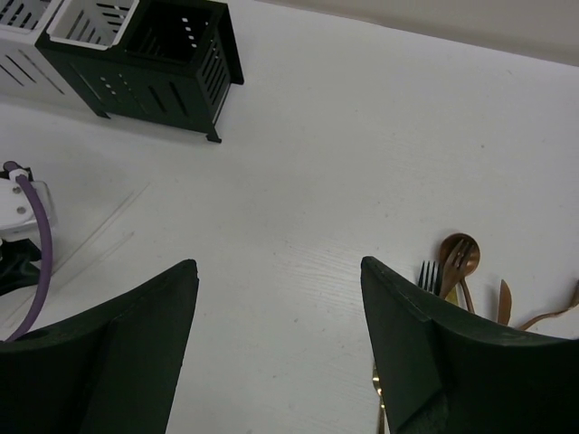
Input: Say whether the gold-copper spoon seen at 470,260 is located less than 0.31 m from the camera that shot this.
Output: No.
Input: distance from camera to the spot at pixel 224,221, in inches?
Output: 17.6 in.
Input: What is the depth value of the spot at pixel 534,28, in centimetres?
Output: 50.1 cm.
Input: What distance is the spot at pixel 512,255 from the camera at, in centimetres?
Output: 42.4 cm.
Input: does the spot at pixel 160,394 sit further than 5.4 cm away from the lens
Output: Yes.
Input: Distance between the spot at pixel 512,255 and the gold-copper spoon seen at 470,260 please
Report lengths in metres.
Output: 0.061 m.
